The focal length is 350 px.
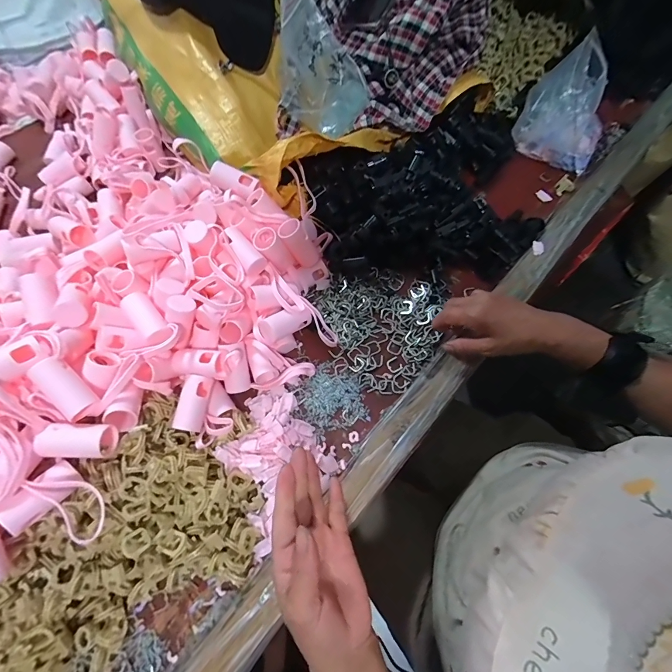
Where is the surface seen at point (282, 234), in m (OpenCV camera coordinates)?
(-0.067, -0.128, 0.438)

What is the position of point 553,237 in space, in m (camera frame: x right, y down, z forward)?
(0.313, -0.142, 0.497)

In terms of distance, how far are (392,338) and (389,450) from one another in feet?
0.480

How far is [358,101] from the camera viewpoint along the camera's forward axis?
20.82 inches

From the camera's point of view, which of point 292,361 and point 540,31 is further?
point 540,31

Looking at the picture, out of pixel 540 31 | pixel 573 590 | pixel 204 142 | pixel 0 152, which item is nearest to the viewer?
pixel 573 590

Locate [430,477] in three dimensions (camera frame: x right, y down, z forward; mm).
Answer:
(142, 212, 519)

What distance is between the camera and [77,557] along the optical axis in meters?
0.336

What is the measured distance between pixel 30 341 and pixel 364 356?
0.357 metres

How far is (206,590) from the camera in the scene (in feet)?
1.183

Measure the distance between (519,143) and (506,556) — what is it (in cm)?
60.5

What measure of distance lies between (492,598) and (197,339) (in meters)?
0.378

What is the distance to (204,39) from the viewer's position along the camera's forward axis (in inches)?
19.96

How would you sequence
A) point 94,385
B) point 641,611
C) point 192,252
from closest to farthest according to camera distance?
point 641,611
point 94,385
point 192,252

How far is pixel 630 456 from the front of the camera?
9.70 inches

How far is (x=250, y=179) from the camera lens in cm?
46.2

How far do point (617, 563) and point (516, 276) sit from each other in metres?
0.358

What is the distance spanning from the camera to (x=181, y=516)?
366mm

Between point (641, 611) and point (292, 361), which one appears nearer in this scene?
point (641, 611)

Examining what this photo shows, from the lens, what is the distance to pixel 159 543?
0.351 m

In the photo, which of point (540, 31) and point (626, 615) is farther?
point (540, 31)

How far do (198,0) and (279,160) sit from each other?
0.887 ft

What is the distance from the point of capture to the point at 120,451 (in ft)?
1.171
